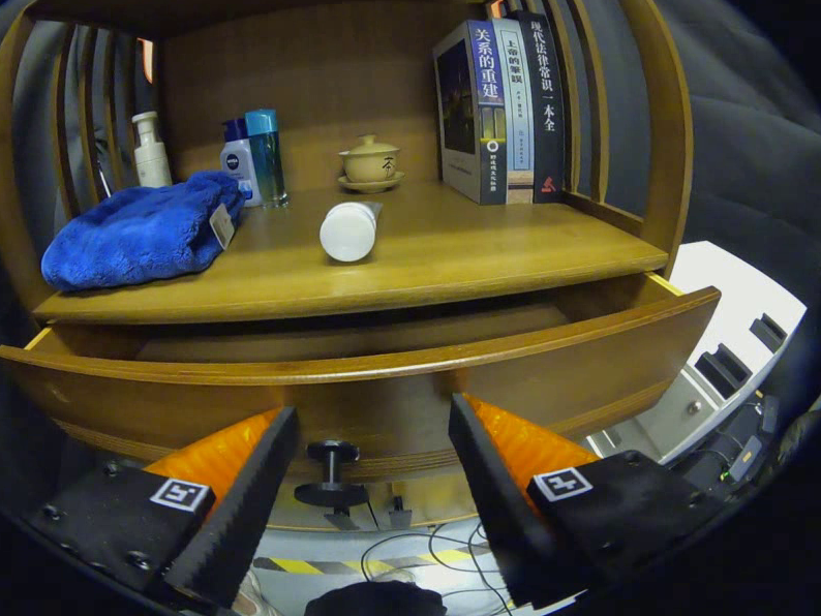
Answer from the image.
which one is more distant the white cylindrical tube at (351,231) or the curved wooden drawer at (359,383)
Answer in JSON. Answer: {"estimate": "white cylindrical tube"}
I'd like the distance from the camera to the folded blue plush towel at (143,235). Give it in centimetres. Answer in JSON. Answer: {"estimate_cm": 22.1}
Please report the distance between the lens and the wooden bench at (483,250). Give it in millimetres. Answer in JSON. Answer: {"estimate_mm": 242}
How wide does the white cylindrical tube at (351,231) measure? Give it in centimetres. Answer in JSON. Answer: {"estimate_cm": 3.8}
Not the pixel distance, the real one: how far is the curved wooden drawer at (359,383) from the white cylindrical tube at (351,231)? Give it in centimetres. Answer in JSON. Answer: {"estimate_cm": 12.8}
